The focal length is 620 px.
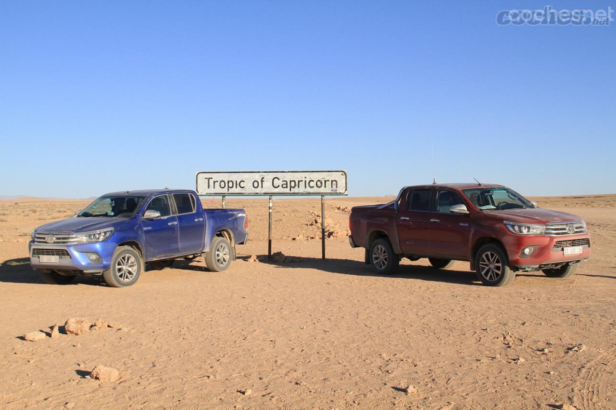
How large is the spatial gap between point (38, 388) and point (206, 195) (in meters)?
12.6

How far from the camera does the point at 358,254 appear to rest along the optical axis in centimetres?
1886

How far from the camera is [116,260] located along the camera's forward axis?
12008mm

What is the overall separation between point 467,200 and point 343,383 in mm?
7133

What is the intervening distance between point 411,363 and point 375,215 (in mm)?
7767

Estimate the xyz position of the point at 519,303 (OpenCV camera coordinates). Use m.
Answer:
(3.30, 1.54, 9.69)

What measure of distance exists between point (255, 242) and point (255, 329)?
1492cm

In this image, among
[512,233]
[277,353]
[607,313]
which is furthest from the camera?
[512,233]

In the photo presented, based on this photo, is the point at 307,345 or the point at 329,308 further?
the point at 329,308

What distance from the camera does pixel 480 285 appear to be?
38.6 ft

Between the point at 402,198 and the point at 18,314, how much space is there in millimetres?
7917

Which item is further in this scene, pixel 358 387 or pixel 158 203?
pixel 158 203

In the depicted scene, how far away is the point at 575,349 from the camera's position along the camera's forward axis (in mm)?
6871

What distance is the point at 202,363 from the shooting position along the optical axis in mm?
6590

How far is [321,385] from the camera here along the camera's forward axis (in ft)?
19.1

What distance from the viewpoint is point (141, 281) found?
1315 centimetres

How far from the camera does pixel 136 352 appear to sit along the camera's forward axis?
7098 millimetres

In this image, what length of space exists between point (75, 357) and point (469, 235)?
7.66m

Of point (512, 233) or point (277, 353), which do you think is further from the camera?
point (512, 233)

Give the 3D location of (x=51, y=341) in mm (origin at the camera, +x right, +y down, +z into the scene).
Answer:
(-3162, 1687, 7637)

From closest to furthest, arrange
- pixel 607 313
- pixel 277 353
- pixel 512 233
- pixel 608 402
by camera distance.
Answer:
pixel 608 402 < pixel 277 353 < pixel 607 313 < pixel 512 233

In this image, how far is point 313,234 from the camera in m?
25.3

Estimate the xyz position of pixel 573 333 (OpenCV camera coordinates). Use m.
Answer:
(3.27, 1.59, 7.64)
